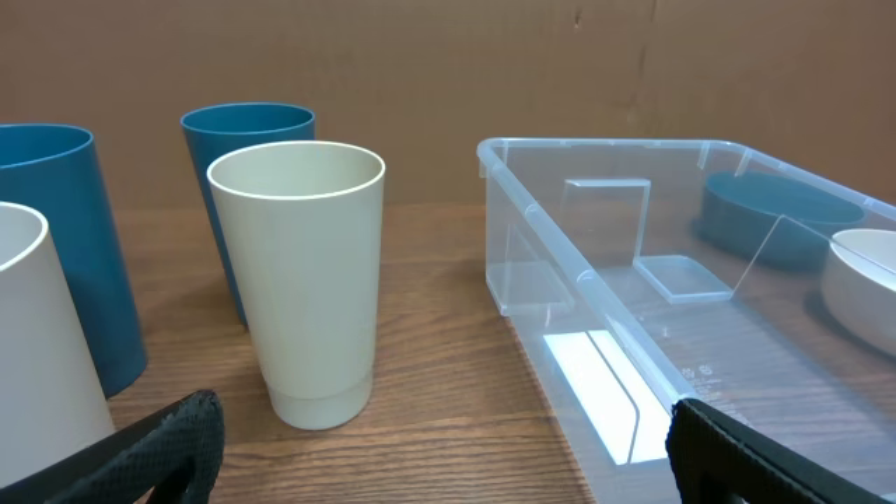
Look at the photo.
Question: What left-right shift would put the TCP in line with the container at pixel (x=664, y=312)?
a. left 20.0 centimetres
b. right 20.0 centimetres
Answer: b

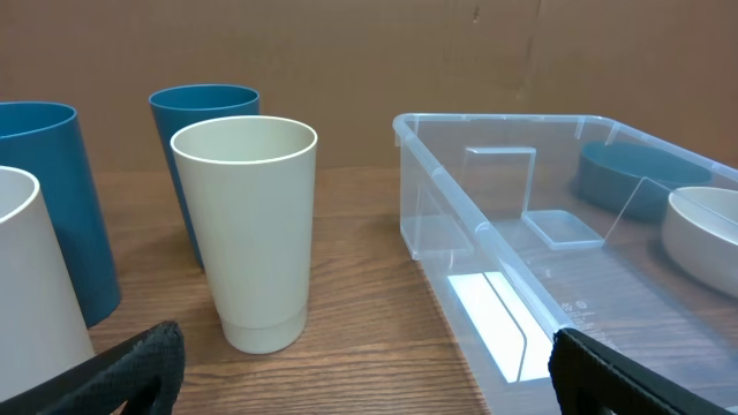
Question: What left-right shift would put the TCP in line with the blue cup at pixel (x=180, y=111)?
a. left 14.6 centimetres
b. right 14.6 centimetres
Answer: a

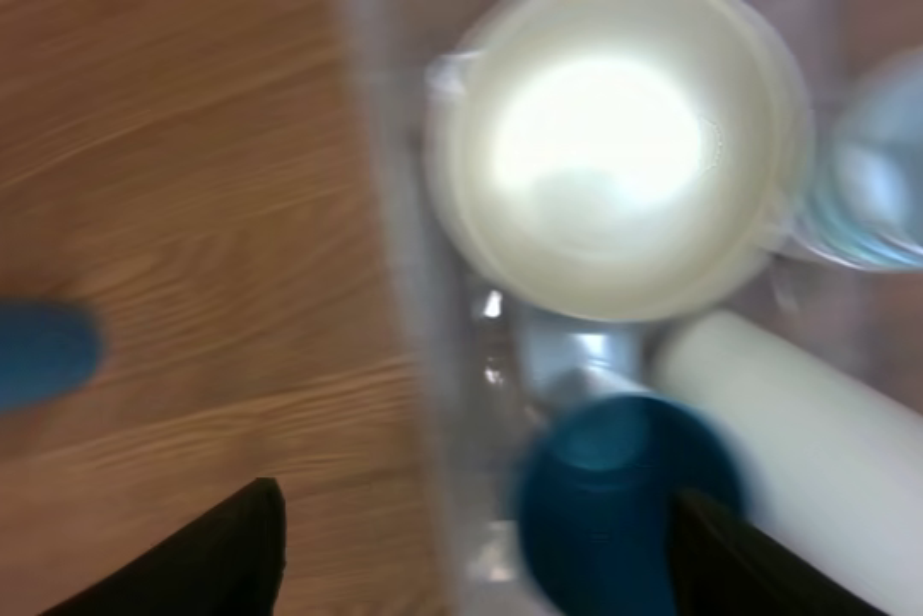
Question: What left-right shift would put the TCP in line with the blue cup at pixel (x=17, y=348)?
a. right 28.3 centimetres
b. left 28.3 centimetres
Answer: b

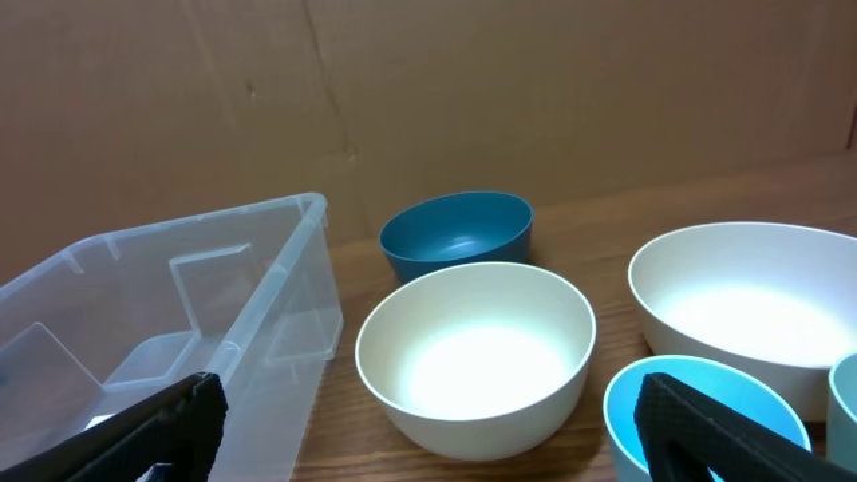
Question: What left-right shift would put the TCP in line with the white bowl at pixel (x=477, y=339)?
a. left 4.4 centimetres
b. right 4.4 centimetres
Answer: b

